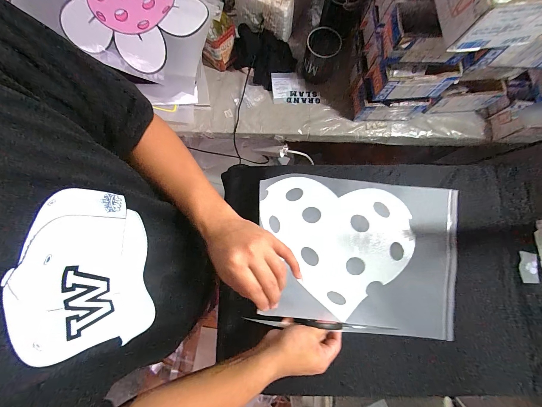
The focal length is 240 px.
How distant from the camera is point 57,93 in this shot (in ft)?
0.71

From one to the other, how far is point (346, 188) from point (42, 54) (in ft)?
1.44

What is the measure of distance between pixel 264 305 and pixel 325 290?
128 mm

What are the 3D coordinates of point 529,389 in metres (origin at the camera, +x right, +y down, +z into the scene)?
(0.439, 0.316, 0.402)

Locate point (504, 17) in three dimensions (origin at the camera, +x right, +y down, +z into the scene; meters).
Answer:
(0.331, -0.263, 0.334)

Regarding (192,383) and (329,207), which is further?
(329,207)

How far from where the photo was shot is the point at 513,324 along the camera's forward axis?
431 mm

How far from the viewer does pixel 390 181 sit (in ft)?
1.50

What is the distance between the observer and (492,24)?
13.49 inches

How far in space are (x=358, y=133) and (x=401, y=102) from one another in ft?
0.37

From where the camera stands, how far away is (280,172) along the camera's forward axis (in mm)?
459

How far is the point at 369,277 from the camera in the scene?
0.43 metres

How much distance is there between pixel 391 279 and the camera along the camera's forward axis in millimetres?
429

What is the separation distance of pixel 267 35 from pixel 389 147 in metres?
0.45

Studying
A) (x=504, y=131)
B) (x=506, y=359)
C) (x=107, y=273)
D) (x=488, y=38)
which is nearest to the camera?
(x=107, y=273)

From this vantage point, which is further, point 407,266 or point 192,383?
point 407,266

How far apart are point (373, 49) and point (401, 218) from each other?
1.214 ft

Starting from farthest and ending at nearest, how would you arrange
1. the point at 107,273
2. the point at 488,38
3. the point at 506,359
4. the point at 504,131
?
the point at 504,131, the point at 506,359, the point at 488,38, the point at 107,273

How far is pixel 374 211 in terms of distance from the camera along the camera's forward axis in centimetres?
44.9

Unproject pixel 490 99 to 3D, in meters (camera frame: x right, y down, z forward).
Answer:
(0.538, -0.254, 0.578)

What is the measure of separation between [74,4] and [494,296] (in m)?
0.97

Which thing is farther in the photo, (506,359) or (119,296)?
(506,359)

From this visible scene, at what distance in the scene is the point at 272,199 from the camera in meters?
0.43
